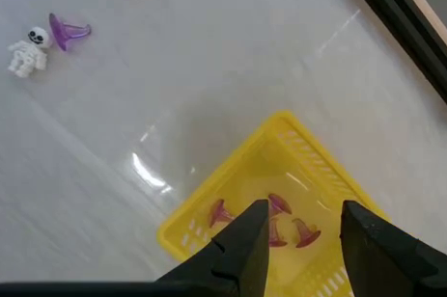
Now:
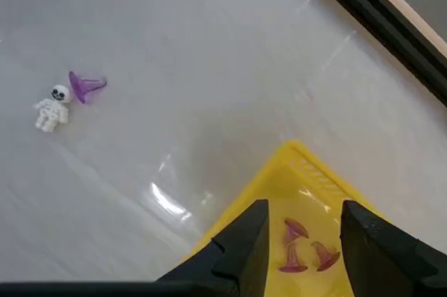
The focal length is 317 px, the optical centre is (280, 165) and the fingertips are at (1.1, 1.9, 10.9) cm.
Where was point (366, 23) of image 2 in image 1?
[373, 3]
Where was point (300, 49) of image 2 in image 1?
[302, 23]
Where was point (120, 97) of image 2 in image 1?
[105, 49]
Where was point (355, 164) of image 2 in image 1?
[345, 143]
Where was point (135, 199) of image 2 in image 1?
[115, 168]
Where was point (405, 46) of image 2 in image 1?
[410, 31]
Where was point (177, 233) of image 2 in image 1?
[156, 207]
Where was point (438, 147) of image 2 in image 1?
[428, 135]
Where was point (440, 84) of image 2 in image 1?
[438, 72]
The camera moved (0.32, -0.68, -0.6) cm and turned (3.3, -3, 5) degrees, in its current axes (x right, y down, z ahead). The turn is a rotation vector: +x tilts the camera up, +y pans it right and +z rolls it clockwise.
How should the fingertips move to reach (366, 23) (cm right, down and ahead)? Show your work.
Match in image 1: (373, 3)
Lens distortion: small, but the parallax is too slight for a reliable depth
Depth by eye ≈ 26.1 cm
Right of the camera = (x - centre x) · depth / focal length = (366 - 280) · 26.1 / 317 = 7.1 cm
Down from the camera = (y - centre y) · depth / focal length = (23 - 165) · 26.1 / 317 = -11.7 cm
Offset = (right, down, depth) - fingertips = (7.1, -11.7, 26.1) - (1.1, 1.9, 10.9) = (6.0, -13.6, 15.2) cm
Is that point where the fingertips would close? no
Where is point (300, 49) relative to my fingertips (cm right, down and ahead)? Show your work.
Match in image 1: (302, 23)
Lens distortion: small
Without the rotation = (302, 23) rotated by (-3.3, 3, -5) degrees = (307, 42)
Parallax in x = 307 - 300 = 7 px, too small to triangulate
Depth by eye ≈ 25.6 cm
Right of the camera = (x - centre x) · depth / focal length = (300 - 280) · 25.6 / 317 = 1.6 cm
Down from the camera = (y - centre y) · depth / focal length = (49 - 165) · 25.6 / 317 = -9.4 cm
Offset = (right, down, depth) - fingertips = (1.6, -9.4, 25.6) - (1.1, 1.9, 10.9) = (0.5, -11.3, 14.7) cm
Is that point where the fingertips would close? no
